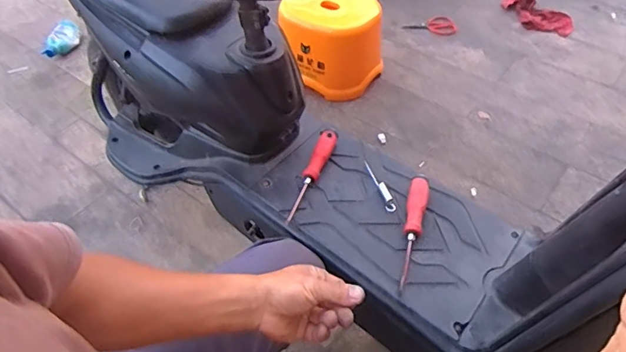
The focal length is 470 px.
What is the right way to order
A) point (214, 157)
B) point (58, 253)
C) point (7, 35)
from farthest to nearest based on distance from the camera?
point (7, 35), point (214, 157), point (58, 253)

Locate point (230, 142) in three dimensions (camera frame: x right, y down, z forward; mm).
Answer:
(-140, -57, 804)

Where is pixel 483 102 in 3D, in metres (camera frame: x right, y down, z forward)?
(0.494, -0.212, 1.373)

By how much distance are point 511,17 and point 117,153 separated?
137.2cm

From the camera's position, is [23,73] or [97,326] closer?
[97,326]

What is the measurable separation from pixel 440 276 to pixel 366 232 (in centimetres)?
12.7

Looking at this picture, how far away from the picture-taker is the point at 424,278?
0.69 meters

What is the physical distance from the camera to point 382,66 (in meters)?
1.43

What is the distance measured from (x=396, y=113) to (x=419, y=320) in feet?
2.66

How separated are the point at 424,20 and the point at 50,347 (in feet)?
5.30

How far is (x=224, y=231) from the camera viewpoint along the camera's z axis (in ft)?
3.70

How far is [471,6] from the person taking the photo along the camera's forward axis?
1695 millimetres

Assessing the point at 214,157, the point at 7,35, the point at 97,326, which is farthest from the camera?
the point at 7,35

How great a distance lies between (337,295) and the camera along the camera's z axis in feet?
1.63

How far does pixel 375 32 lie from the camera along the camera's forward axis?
4.369ft

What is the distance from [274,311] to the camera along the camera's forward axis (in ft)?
1.59

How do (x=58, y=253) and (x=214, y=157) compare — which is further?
(x=214, y=157)

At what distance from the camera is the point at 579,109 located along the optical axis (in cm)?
139.1

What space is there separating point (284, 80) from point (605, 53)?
1.31 meters

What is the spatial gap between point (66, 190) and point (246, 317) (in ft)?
2.92

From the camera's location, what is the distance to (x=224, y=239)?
1115 millimetres

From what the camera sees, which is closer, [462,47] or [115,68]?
[115,68]

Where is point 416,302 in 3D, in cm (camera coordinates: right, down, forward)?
(14.5, 17.7, 66.4)
